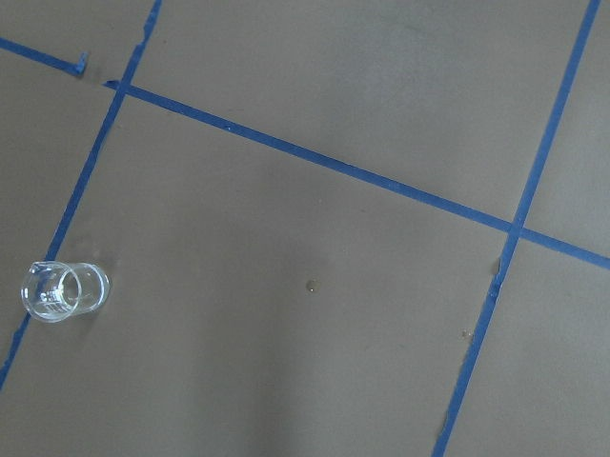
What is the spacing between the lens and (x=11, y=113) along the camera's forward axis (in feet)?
1.425

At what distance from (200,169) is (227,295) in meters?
0.124

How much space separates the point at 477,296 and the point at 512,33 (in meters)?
0.257

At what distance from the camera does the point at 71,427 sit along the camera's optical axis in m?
0.410

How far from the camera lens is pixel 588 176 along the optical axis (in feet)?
1.364

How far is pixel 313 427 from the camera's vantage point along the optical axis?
406 millimetres

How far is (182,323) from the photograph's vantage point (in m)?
0.415

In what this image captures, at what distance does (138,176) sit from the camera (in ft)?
1.399

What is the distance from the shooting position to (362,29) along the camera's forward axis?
0.432 metres

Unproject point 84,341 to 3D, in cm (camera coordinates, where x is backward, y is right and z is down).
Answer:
(-41.6, -21.0, 10.8)

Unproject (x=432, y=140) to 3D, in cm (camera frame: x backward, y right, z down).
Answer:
(-42.2, 12.1, -8.3)

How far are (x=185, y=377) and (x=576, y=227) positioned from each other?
0.392m

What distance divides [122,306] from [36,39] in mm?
281

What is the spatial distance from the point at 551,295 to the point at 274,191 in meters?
0.277

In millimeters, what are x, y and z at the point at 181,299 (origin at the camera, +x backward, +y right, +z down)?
(-417, -118, 69)

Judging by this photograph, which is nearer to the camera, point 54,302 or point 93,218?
point 54,302

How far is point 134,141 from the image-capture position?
42.9 cm

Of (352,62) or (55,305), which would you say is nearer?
(55,305)

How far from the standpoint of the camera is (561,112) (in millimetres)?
421

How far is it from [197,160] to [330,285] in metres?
0.175
